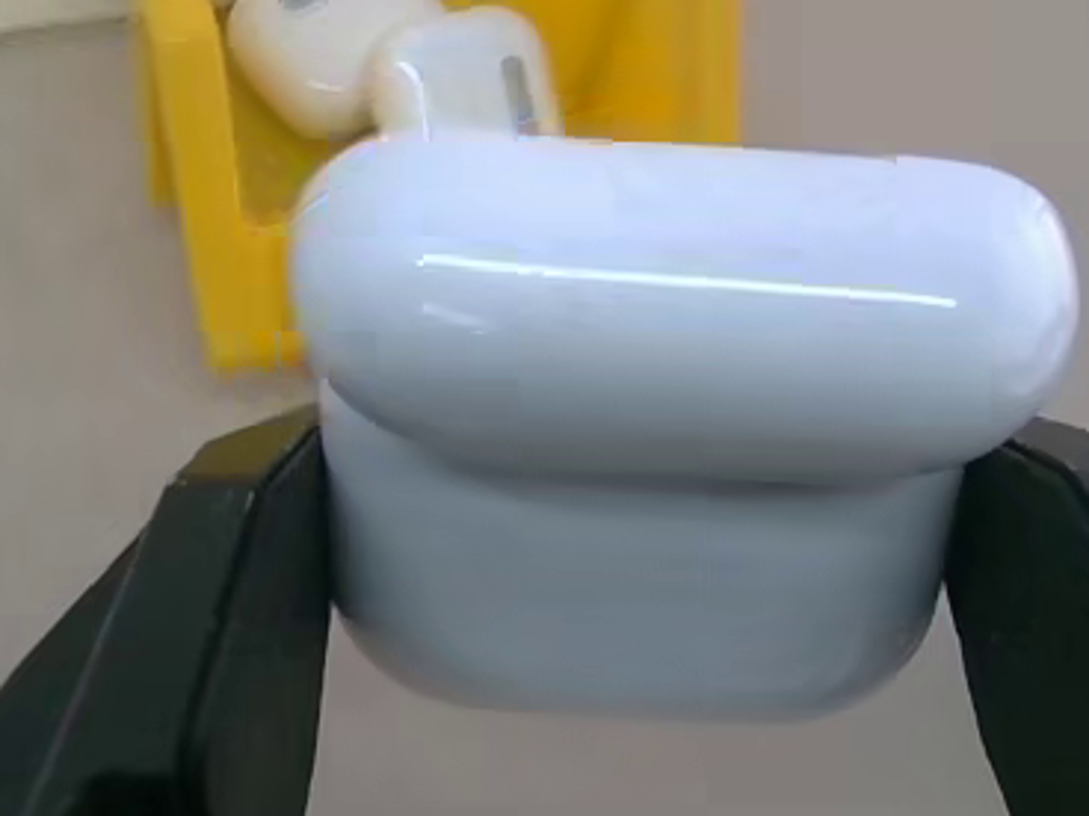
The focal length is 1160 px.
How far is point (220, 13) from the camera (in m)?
0.292
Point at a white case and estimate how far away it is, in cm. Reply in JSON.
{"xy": [685, 409], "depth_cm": 7.2}
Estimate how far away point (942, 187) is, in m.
0.075
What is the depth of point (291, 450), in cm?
8.7
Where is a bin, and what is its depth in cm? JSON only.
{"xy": [176, 113], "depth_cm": 21.1}
